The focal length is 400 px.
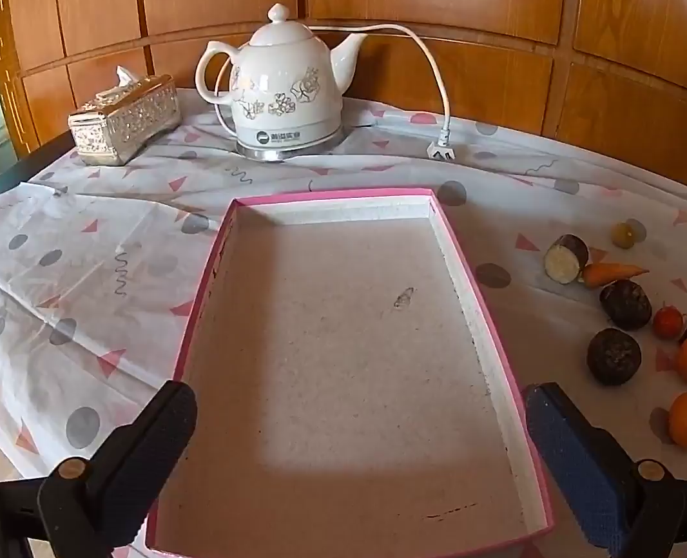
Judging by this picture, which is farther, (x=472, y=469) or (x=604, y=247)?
(x=604, y=247)

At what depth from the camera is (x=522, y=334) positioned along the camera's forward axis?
0.248 m

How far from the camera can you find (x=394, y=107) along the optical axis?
1.679 feet

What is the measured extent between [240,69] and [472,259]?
339mm

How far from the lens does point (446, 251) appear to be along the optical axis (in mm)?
300

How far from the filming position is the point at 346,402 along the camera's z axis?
21.4 cm

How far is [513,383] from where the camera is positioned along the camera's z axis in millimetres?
188

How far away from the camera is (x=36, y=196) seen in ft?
1.460

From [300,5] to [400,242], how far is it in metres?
0.415

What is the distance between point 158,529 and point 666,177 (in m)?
0.640

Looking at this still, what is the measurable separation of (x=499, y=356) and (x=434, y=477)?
0.245 ft

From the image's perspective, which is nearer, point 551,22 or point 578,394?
point 578,394

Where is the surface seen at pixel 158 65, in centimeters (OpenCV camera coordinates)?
(-36.8, -41.4, 63.4)

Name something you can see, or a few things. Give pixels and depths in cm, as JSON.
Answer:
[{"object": "white kettle", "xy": [287, 89], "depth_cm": 40.5}, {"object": "shallow pink-rimmed tray", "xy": [338, 202], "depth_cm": 34.0}, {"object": "silver tissue box", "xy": [125, 120], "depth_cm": 47.7}]

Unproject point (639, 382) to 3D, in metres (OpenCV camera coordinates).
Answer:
(0.204, 0.074, 0.211)

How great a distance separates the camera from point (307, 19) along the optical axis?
0.486 meters

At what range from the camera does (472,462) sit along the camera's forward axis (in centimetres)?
18.2
